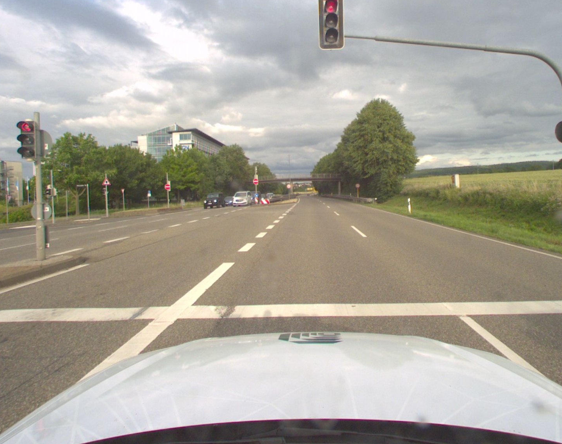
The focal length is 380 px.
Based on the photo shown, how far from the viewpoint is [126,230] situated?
18913mm

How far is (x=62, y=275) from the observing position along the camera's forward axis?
776cm

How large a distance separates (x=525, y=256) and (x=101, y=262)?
31.3 ft

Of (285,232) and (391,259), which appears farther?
(285,232)

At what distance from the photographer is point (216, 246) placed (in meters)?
11.2

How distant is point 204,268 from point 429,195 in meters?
28.1

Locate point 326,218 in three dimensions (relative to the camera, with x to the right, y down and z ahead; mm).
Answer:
(2628, -195, 21071)

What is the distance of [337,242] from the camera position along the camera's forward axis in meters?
11.4

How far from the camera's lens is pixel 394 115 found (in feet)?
163

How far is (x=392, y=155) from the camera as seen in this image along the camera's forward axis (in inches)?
1768

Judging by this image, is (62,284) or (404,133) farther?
(404,133)

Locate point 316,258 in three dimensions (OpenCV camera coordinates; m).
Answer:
(0.83, 0.80, 8.68)

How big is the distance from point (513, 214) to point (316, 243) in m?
12.4

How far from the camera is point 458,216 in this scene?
804 inches

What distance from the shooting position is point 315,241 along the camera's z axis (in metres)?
11.6

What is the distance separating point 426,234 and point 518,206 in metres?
8.70

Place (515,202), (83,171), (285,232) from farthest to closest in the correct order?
(83,171), (515,202), (285,232)

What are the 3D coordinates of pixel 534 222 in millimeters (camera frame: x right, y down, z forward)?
(10793, 39, 15412)

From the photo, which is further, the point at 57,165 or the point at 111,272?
the point at 57,165

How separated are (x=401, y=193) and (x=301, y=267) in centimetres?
3788

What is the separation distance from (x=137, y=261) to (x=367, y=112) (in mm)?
42111

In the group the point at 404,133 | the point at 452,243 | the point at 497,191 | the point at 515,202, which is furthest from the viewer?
the point at 404,133

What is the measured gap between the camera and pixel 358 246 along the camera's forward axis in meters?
10.3
